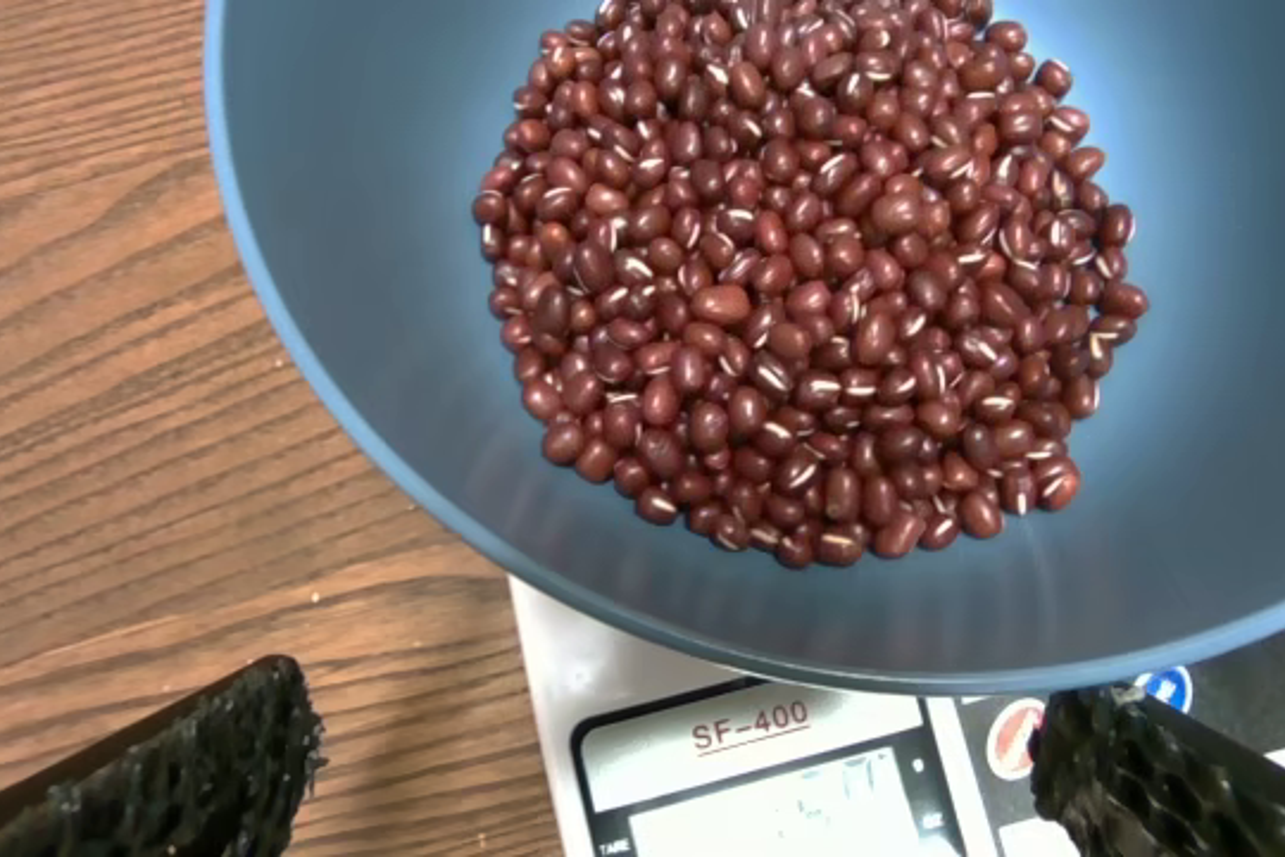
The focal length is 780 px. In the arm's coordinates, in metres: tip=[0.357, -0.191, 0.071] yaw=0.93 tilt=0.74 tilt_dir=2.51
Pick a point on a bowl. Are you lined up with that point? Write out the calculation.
Bowl: pixel (1264, 451)
Where the gripper would land if lowered straight down: (691, 687)
Error right in the image ≈ 0.077 m
Error up in the image ≈ 0.032 m
Image right, in the arm's axes = (cos(yaw), sin(yaw)) = (cos(0.93), sin(0.93)) = (0.598, 0.802)
Image up, in the arm's axes = (-sin(yaw), cos(yaw)) = (-0.802, 0.598)
Move = error right · image right + error up · image up = 0.077 · (0.598, 0.802) + 0.032 · (-0.802, 0.598) = (0.020, 0.081) m
Goal = tip + move = (0.357, -0.191) + (0.020, 0.081) = (0.377, -0.110) m
Length of the move = √(0.020² + 0.081²) = 0.083 m
Lined up (within 0.02 m)? 0.083 ≥ 0.02, so no
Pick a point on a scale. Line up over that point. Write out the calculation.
Scale: pixel (707, 760)
Where the gripper would land if lowered straight down: (691, 687)
Error right in the image ≈ 0.003 m
Error up in the image ≈ -0.014 m
Image right, in the arm's axes = (cos(yaw), sin(yaw)) = (cos(0.93), sin(0.93)) = (0.598, 0.802)
Image up, in the arm's axes = (-sin(yaw), cos(yaw)) = (-0.802, 0.598)
Move = error right · image right + error up · image up = 0.003 · (0.598, 0.802) + (-0.014) · (-0.802, 0.598) = (0.013, -0.006) m
Goal = tip + move = (0.357, -0.191) + (0.013, -0.006) = (0.370, -0.197) m
Length of the move = √(0.013² + (-0.006)²) = 0.014 m
Already lined up (within 0.02 m)? 0.014 < 0.02, so yes
